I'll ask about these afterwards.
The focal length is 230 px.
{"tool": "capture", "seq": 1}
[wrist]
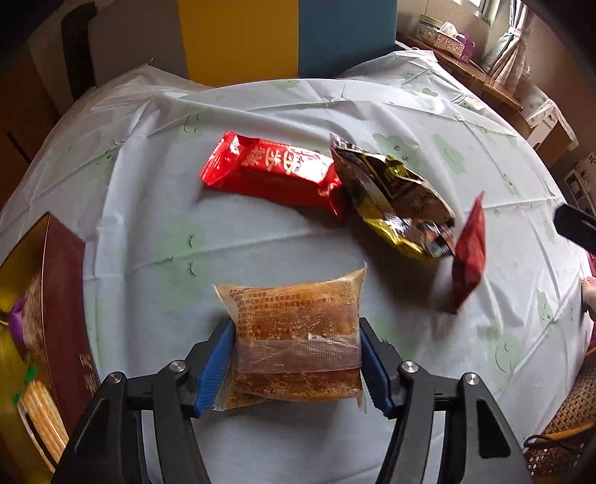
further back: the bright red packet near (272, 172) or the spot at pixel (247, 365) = bright red packet near (272, 172)
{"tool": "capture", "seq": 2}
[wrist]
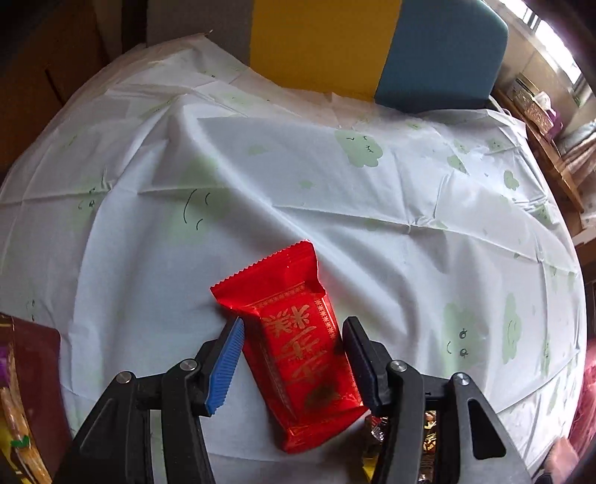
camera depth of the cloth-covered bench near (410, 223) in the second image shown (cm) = 15.7
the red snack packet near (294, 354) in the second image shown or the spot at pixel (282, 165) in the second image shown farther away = spot at pixel (282, 165) in the second image shown
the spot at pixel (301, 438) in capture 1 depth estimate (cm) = 9.7
